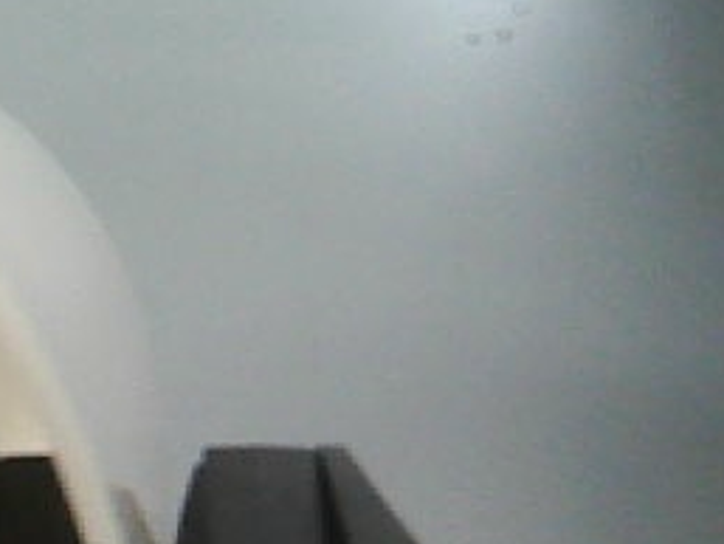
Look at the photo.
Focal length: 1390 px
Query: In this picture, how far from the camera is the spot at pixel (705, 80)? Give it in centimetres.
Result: 158.8 cm
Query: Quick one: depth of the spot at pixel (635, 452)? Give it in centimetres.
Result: 126.7 cm
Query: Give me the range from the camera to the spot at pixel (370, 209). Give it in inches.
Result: 56.2 in
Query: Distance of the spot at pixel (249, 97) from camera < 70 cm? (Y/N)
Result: N
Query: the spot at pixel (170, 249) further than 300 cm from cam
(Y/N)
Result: N
